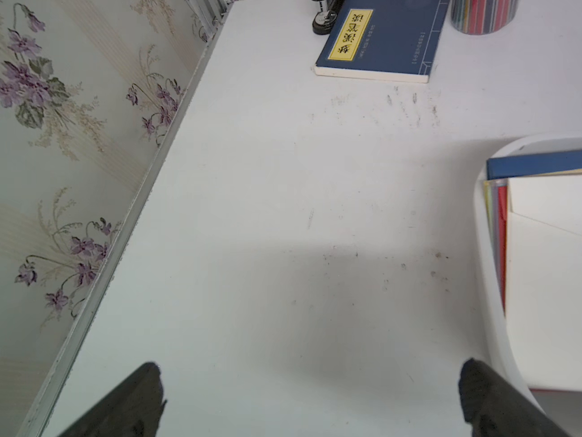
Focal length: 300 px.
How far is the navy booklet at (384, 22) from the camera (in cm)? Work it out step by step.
Real size: about 12.7 cm
Opposite edges: (337, 18), (442, 27)
Apparent size = sqrt((442 - 337)^2 + (27 - 18)^2) = 105 px
Distance from the camera = focal length * real size / apparent size = 300 * 12.7 / 105 = 36.3 cm
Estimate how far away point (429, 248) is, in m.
0.23
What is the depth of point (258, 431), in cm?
20.1
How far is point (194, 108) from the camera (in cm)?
38.1
